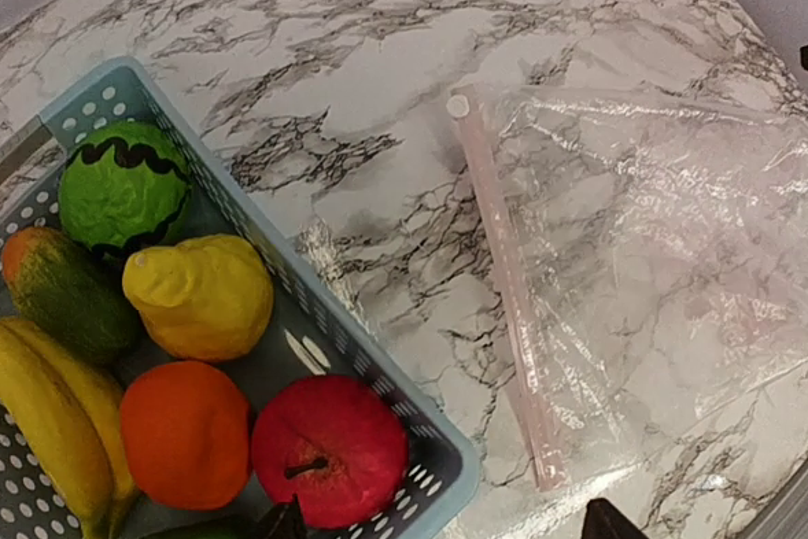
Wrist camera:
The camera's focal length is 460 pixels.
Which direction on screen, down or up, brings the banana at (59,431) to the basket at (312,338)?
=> Up.
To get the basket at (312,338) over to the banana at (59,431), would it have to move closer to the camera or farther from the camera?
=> Closer.
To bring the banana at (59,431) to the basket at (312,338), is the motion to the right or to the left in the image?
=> Right.
